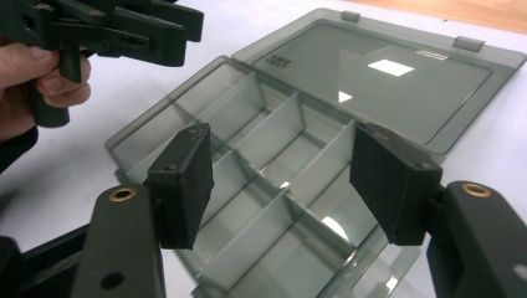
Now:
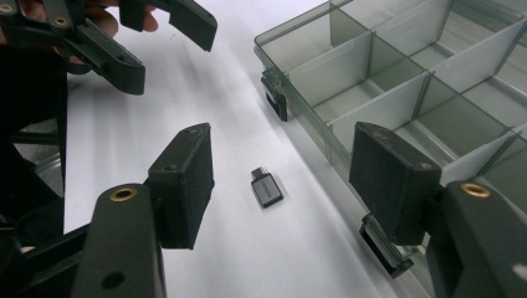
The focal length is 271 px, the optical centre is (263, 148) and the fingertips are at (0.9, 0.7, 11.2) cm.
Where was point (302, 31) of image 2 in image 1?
[147, 127]
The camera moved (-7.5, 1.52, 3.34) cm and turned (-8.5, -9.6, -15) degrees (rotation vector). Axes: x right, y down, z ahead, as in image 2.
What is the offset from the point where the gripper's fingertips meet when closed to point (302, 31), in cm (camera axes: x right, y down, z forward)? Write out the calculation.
Same point in image 1: (147, 127)
Lens distortion: small
With the camera's turn undone = (147, 127) rotated by (8.5, 9.6, 15) degrees = (209, 65)
Disparity in x = 209 - 302 = -93 px
Pixels from centre = 209 - 263 = -54 px
Depth = (focal length × move right - pixels from centre × move ahead) / disparity = (271 × (-7.5) - (-54) × 3.34) / (-93) = (-2032.5 - (-180.36)) / (-93) = -1852.14 / (-93) = 19.9 cm
Right of the camera = (x - centre x) × depth / focal length = (302 - 263) × 19.9 / 271 = 2.9 cm
Down from the camera = (y - centre y) × depth / focal length = (31 - 148) × 19.9 / 271 = -8.6 cm
Offset = (right, down, depth) - fingertips = (2.9, -8.6, 19.9) - (0.9, 0.7, 11.2) = (2.0, -9.3, 8.7) cm
If I closed now, would that point be between the fingertips? no
